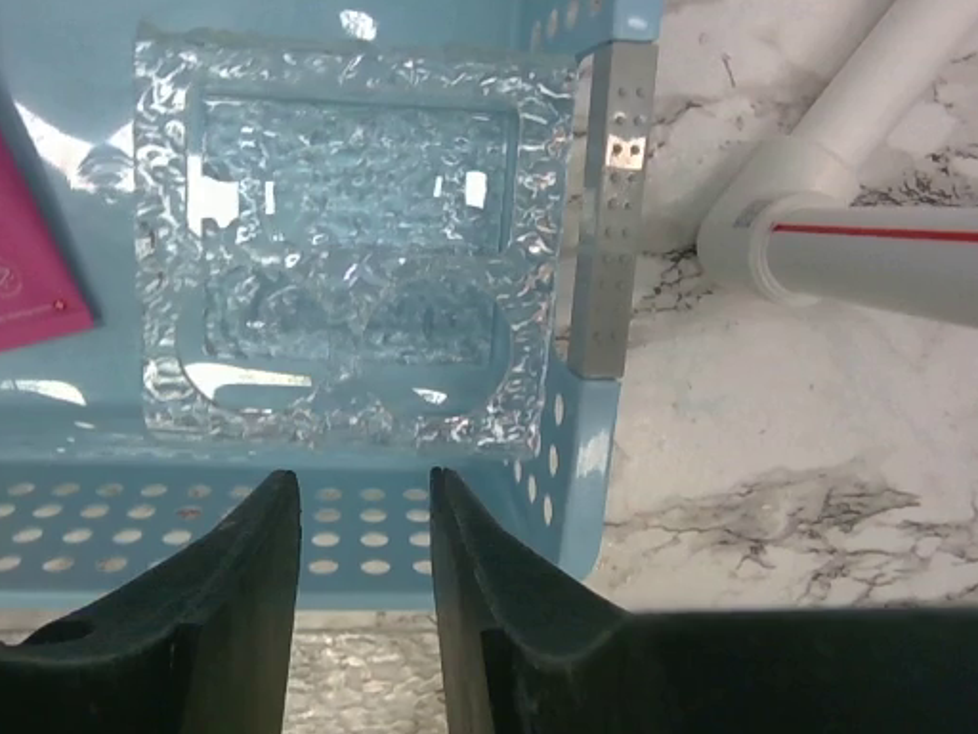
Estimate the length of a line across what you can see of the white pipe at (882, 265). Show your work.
Real size ≈ 2.3 cm
Endpoints: (882, 209), (882, 308)
Size in the image = 308 - 209 = 99 px
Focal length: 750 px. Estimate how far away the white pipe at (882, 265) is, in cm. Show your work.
Distance = focal length · real size / size in the image = 750 · 2.3 / 99 = 17.4 cm
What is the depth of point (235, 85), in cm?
16.8
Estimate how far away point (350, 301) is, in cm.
17.9
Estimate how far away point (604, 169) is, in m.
0.174
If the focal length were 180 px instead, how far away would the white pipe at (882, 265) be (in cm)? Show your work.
Distance = focal length · real size / size in the image = 180 · 2.3 / 99 = 4.2 cm
